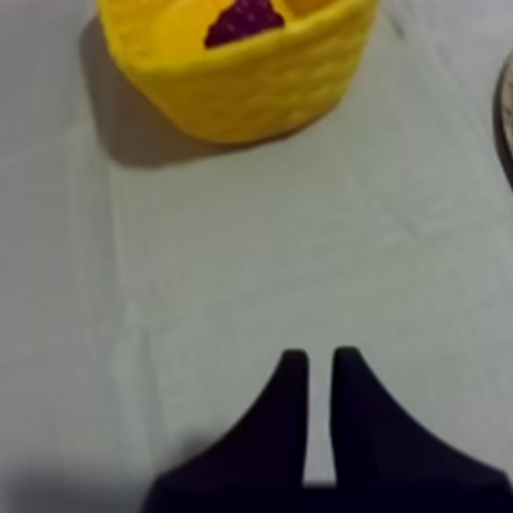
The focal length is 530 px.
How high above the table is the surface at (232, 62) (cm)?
10.4 cm
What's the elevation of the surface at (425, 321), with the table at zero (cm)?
0.0 cm
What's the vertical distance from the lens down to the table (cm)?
31.7 cm
